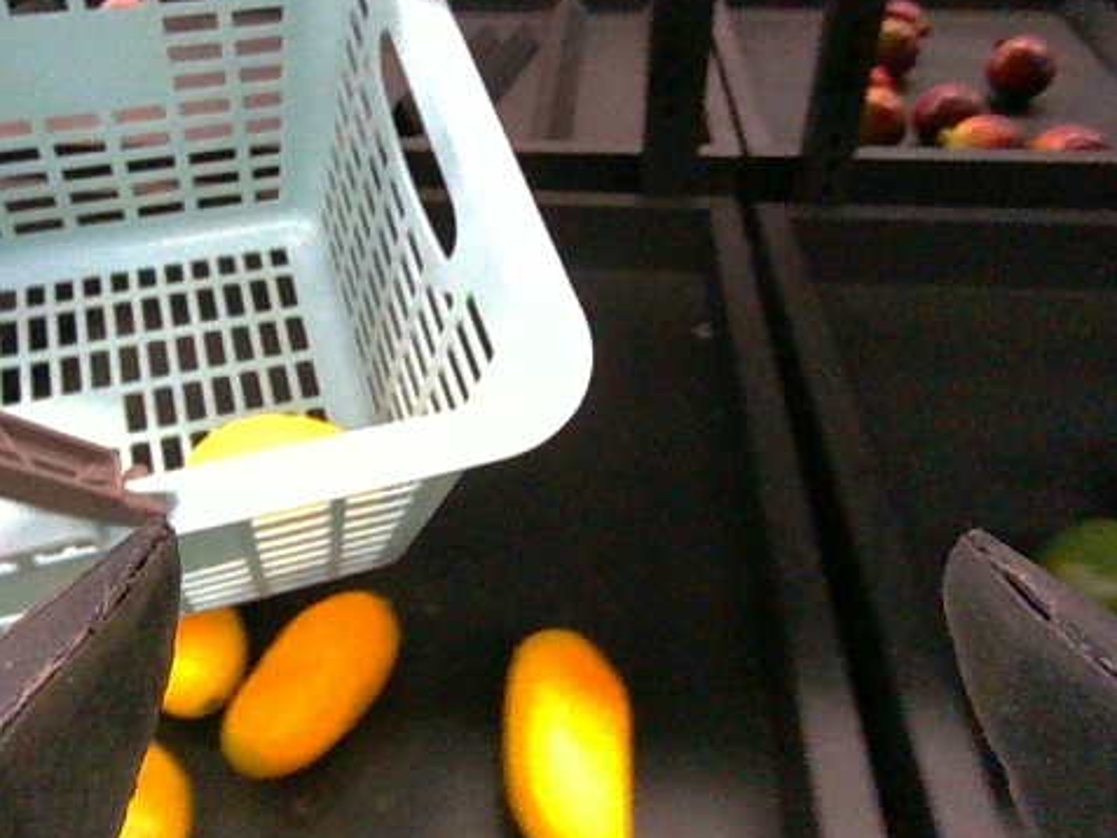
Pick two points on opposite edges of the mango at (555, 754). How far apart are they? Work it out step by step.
Real size ≈ 6.1 cm
Edge pixels: (502, 754), (633, 754)
Size in the image = 633 - 502 = 131 px
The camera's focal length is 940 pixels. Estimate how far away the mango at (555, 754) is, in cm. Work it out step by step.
Distance = focal length · real size / size in the image = 940 · 6.1 / 131 = 43.8 cm
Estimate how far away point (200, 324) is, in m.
0.465
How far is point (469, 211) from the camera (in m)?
0.291
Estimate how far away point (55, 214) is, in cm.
47.0
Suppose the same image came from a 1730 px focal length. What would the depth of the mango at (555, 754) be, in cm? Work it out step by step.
Distance = focal length · real size / size in the image = 1730 · 6.1 / 131 = 80.6 cm
